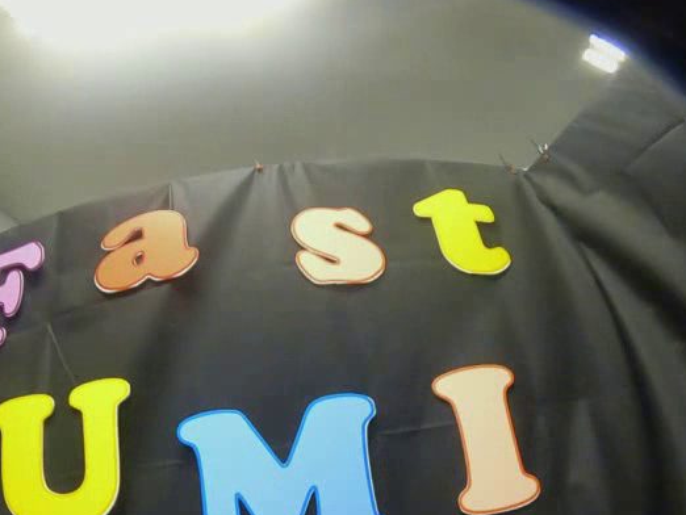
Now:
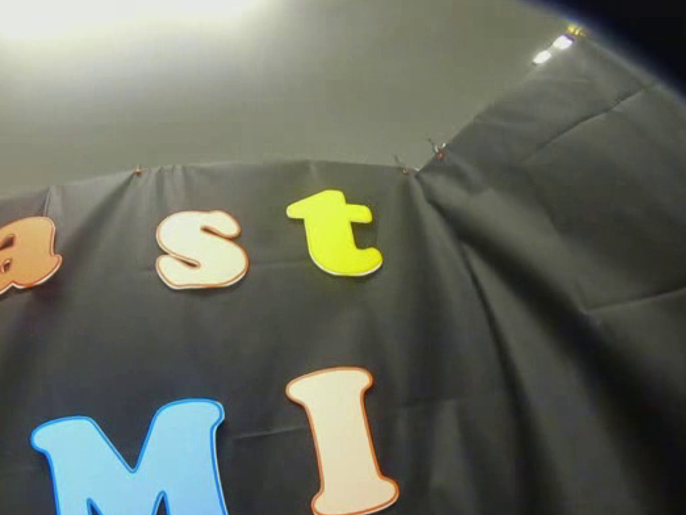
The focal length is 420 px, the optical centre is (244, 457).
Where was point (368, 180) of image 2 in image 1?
[483, 180]
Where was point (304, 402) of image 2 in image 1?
[450, 399]
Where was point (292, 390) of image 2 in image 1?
[438, 387]
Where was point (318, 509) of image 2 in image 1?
[465, 504]
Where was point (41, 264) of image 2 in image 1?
[177, 257]
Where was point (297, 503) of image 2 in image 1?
[445, 499]
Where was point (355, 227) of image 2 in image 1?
[480, 227]
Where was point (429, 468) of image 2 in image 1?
[566, 465]
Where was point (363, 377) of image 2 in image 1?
[505, 375]
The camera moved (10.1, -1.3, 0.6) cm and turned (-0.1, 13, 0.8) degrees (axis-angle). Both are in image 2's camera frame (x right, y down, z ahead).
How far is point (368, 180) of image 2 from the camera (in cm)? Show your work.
Match in image 1: (483, 180)
Lens distortion: too large to triangulate
Depth by eye ≈ 84.7 cm
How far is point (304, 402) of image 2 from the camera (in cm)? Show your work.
Match in image 1: (450, 399)
Lens distortion: too large to triangulate
Depth by eye ≈ 74.2 cm
